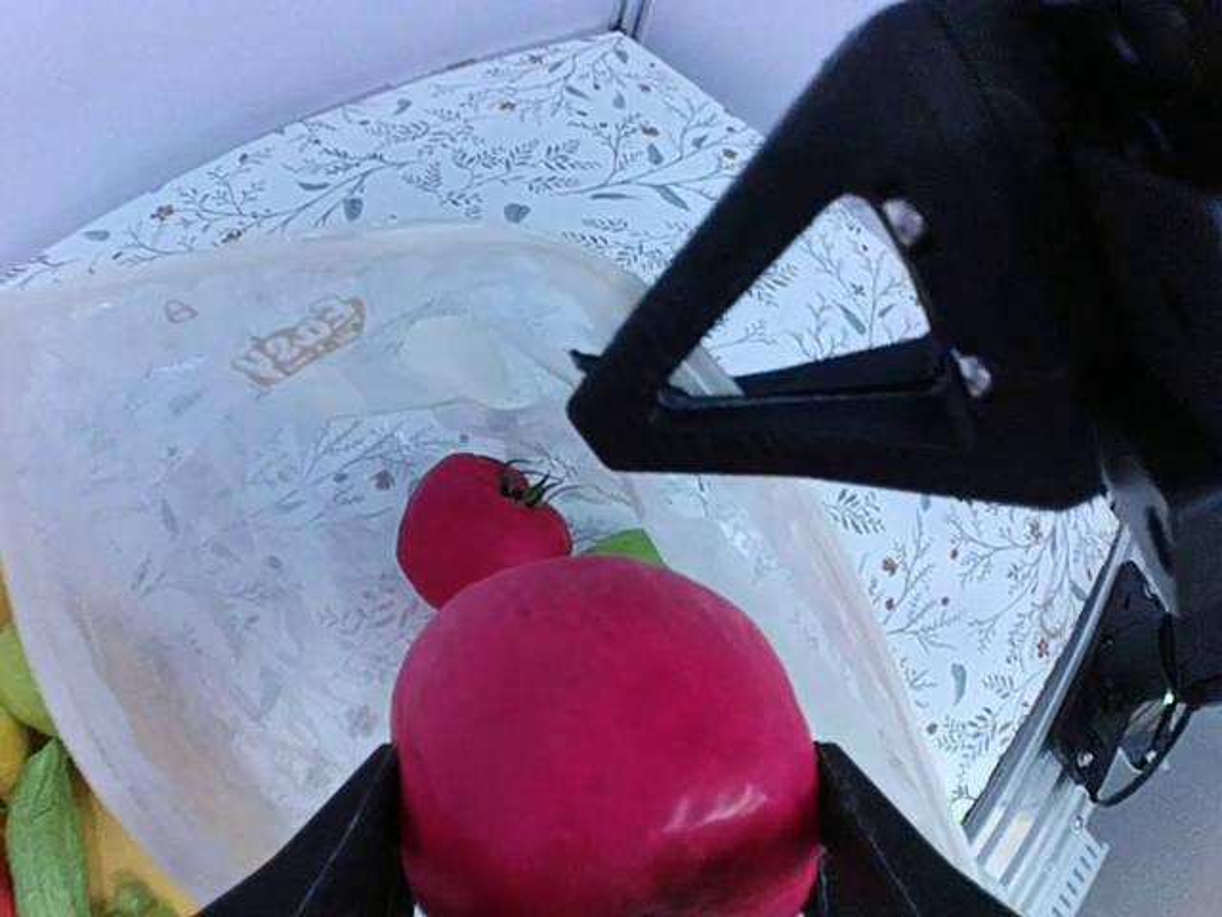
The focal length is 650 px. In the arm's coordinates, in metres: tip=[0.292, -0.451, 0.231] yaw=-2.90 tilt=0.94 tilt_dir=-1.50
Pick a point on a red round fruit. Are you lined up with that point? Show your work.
Red round fruit: at (604, 744)
Going straight down, the gripper lands at: (607, 779)
Offset right in the picture ≈ -0.006 m
Offset up in the picture ≈ 0.005 m
Picture right, in the arm's axes = (cos(yaw), sin(yaw)) = (cos(-2.90), sin(-2.90)) = (-0.971, -0.239)
Picture up, in the arm's axes = (-sin(yaw), cos(yaw)) = (0.239, -0.971)
Move = offset right × picture right + offset up × picture up = -0.006 × (-0.971, -0.239) + 0.005 × (0.239, -0.971) = (0.007, -0.003) m
Goal = tip + move = (0.292, -0.451) + (0.007, -0.003) = (0.299, -0.454) m
Distance to move = √(0.007² + (-0.003)²) = 0.008 m
Lined up (within 0.02 m)? 0.008 < 0.02, so yes
